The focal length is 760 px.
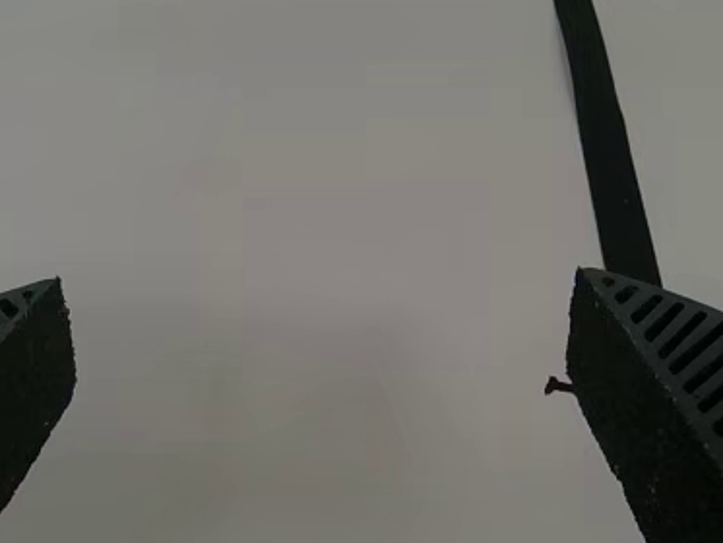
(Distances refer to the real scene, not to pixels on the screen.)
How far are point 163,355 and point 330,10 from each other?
26.0cm

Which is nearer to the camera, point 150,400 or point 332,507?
point 332,507

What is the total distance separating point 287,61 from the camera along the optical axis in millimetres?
445

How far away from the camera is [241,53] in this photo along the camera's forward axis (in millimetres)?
450

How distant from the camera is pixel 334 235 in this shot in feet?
1.177

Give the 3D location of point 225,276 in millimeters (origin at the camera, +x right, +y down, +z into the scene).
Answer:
(-61, 2, 344)

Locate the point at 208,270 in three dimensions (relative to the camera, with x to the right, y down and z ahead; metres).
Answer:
(-0.069, 0.000, 0.346)

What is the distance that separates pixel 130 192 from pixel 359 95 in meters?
0.134

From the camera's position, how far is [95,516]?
273mm

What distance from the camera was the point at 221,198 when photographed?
37.5cm

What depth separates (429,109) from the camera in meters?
0.416

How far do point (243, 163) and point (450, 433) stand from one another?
180mm

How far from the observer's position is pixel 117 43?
458 millimetres

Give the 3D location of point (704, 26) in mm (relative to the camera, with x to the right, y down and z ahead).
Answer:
(207, -148, 462)

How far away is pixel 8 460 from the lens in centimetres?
10.0

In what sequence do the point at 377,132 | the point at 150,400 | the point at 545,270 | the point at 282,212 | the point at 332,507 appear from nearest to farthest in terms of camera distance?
1. the point at 332,507
2. the point at 150,400
3. the point at 545,270
4. the point at 282,212
5. the point at 377,132

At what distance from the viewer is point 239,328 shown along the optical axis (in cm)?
32.5

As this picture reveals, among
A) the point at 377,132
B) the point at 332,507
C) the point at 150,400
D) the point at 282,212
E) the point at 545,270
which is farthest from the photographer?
the point at 377,132

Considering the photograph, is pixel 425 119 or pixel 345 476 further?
pixel 425 119

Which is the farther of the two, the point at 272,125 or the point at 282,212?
the point at 272,125

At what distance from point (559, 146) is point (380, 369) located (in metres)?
0.164

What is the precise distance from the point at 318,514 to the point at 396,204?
0.519 ft

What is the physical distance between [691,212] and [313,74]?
0.215 m
